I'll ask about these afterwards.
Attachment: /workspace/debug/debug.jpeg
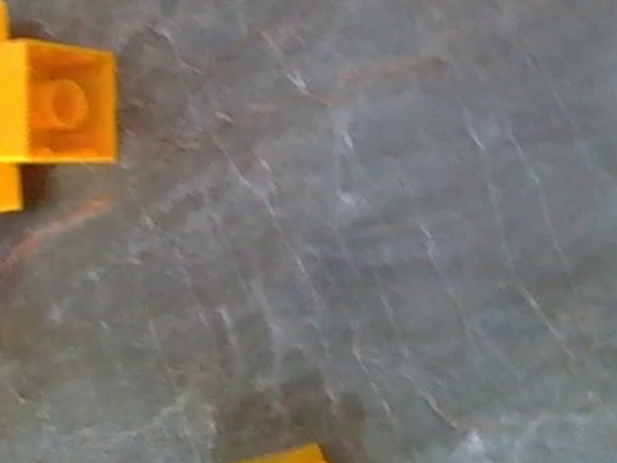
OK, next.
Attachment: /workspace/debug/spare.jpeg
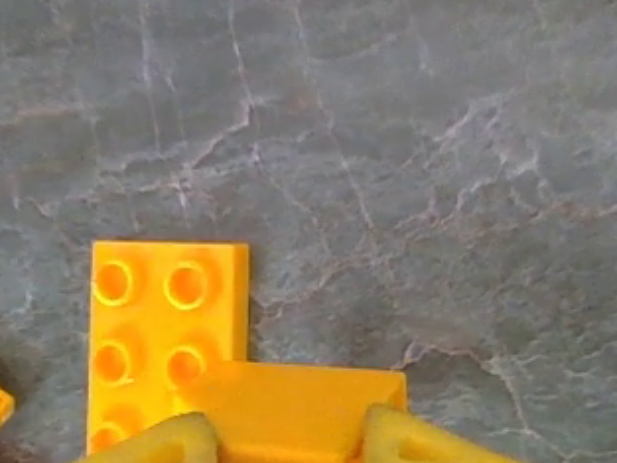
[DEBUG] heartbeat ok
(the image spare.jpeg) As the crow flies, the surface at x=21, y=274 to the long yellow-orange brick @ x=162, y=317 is 4.4 centimetres.
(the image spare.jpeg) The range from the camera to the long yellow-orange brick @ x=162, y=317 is 15.3 centimetres.
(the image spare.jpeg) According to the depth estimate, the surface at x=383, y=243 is 15.1 centimetres from the camera.
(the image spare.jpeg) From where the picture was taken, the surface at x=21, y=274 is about 17.6 centimetres away.
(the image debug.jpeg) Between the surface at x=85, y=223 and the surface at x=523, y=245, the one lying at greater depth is the surface at x=85, y=223.
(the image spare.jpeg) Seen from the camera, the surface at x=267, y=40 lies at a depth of 15.8 centimetres.
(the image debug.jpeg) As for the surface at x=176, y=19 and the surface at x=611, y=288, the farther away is the surface at x=176, y=19.
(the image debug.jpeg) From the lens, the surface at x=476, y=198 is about 16.4 centimetres away.
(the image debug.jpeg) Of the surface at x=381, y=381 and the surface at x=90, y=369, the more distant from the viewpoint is the surface at x=90, y=369.
